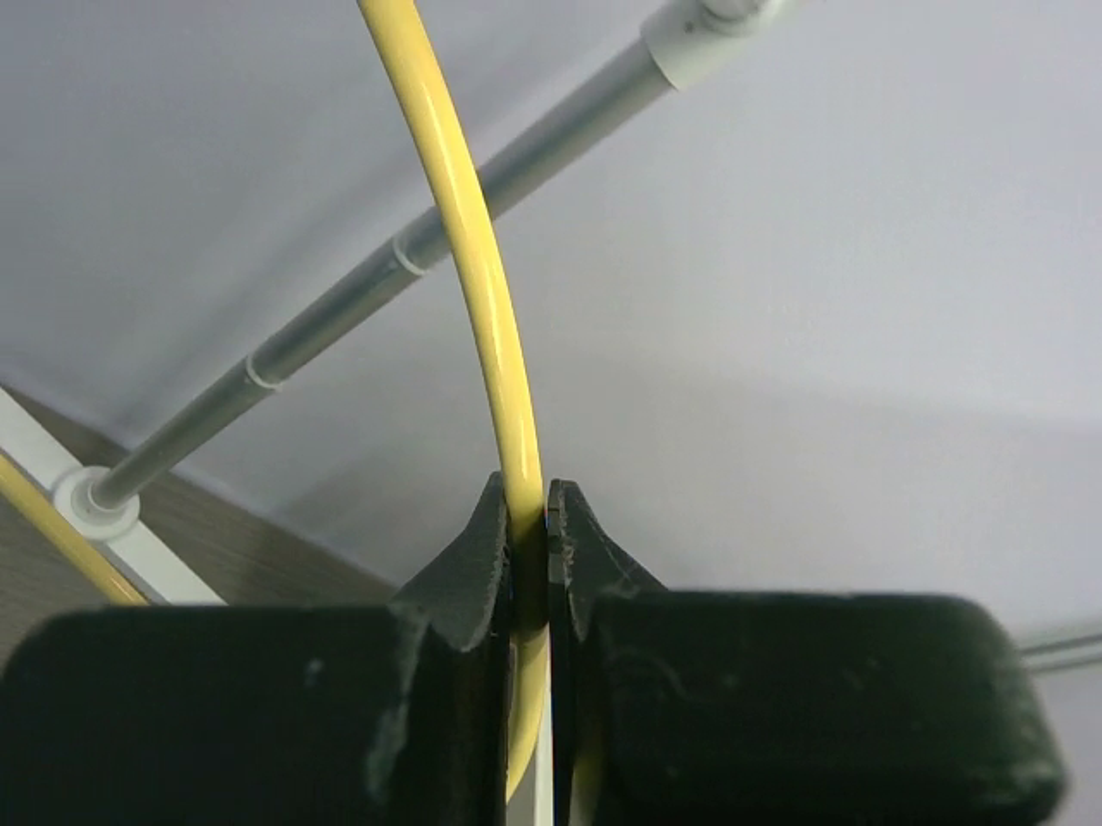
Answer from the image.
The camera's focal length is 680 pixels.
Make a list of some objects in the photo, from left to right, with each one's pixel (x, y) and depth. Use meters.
white bar: [155, 570]; 0.507 m
grey metal pole: [631, 81]; 0.236 m

